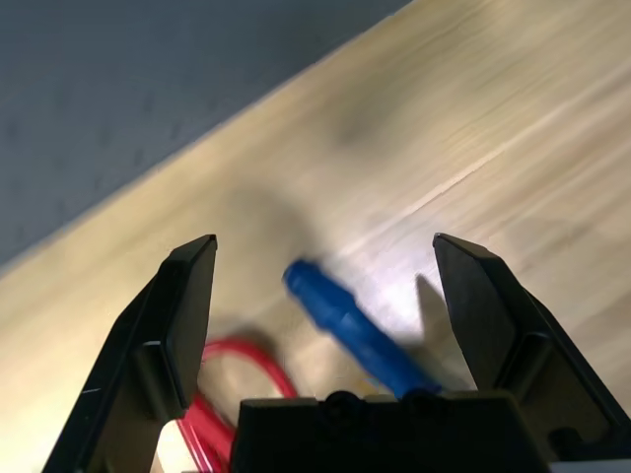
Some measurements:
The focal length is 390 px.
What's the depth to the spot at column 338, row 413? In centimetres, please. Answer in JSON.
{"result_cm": 6.2}
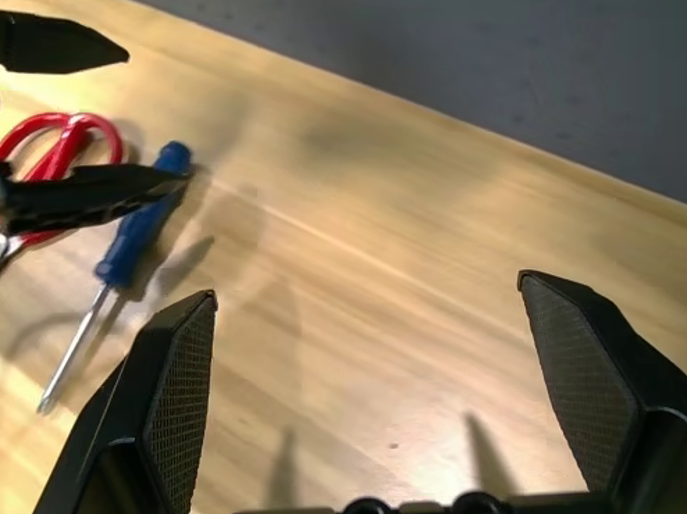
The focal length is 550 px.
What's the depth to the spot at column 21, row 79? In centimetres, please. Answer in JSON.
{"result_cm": 35.9}
